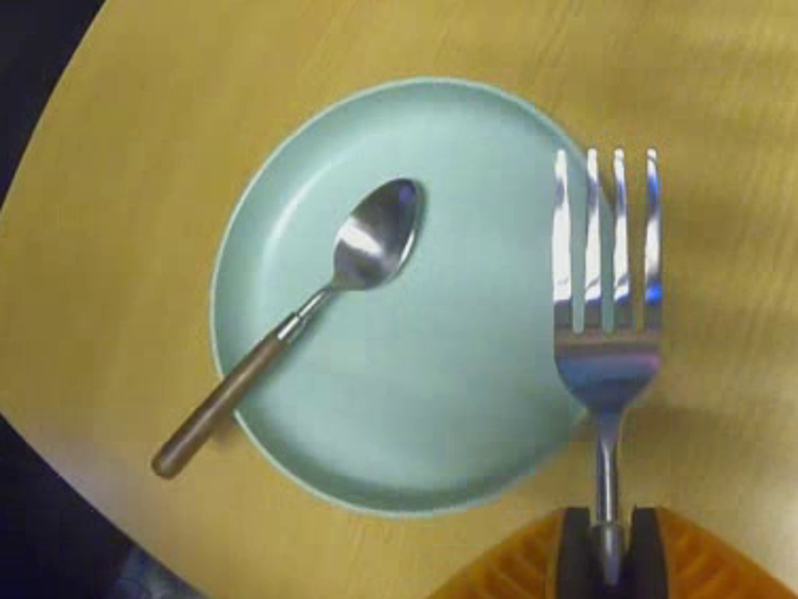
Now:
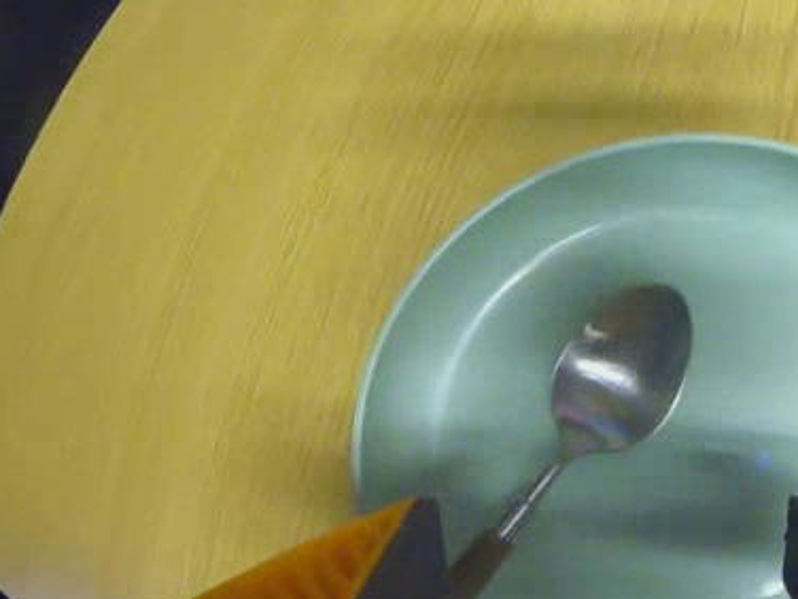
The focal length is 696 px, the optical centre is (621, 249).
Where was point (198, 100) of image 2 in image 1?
[171, 49]
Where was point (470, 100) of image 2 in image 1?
[333, 53]
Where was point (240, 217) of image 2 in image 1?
[186, 135]
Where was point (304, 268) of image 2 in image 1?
[217, 170]
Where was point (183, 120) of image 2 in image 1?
[160, 63]
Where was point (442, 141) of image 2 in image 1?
[310, 82]
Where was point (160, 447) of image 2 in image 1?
[119, 292]
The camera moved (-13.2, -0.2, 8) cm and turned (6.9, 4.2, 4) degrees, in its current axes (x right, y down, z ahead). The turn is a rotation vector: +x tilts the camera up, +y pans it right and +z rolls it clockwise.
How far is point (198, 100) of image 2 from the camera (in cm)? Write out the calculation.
Same point in image 1: (171, 49)
Lens distortion: too large to triangulate
Depth ≈ 29.7 cm
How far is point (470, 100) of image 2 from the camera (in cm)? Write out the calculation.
Same point in image 1: (333, 53)
Lens distortion: too large to triangulate
Depth ≈ 26.8 cm
